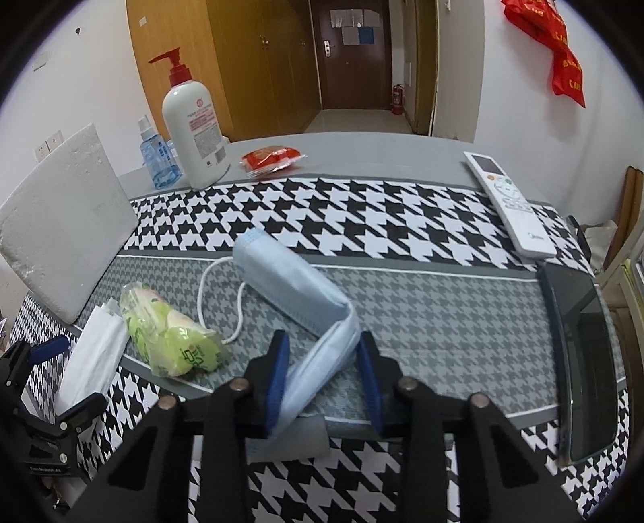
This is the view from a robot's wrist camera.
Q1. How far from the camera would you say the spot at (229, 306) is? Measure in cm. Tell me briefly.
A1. Relative to the camera, the spot at (229, 306) sits at a depth of 16.6 cm.

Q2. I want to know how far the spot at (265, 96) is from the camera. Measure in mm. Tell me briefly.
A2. From the lens, the spot at (265, 96) is about 1435 mm away.

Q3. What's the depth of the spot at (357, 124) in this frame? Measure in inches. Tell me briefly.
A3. In this image, the depth of the spot at (357, 124) is roughly 97.9 in.

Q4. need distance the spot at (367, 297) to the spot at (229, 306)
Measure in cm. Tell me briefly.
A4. The spot at (367, 297) and the spot at (229, 306) are 9.7 cm apart.

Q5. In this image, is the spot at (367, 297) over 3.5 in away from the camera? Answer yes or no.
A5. Yes

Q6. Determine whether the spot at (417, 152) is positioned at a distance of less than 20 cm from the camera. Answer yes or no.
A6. No

